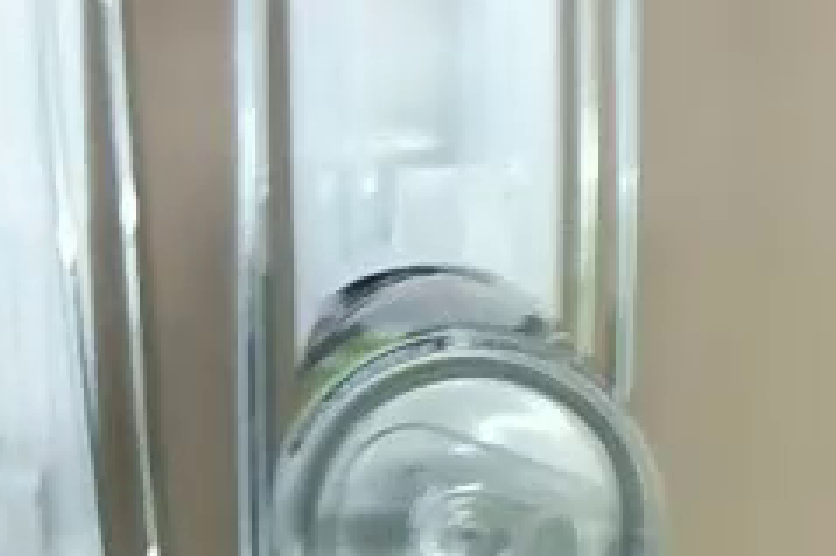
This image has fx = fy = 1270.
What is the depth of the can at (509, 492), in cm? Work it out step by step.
True span ~ 5.4 cm
Opposite edges: (276, 474), (656, 504)
Span in the image = sqrt((656 - 276)**2 + (504 - 474)**2) = 381 px
Depth = focal length * true span / span in the image = 1270 * 5.4 / 381 = 18.0 cm
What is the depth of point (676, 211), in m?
0.306
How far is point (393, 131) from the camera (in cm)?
30.0
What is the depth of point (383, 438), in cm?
17.4
